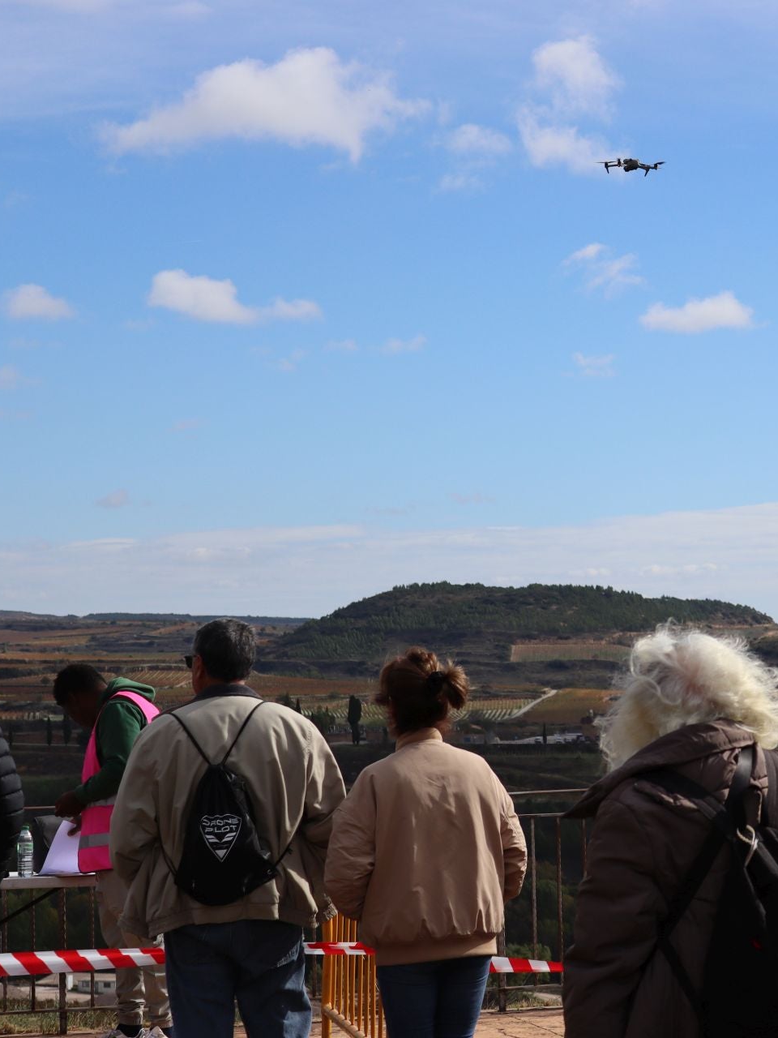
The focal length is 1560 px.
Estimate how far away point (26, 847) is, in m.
7.135
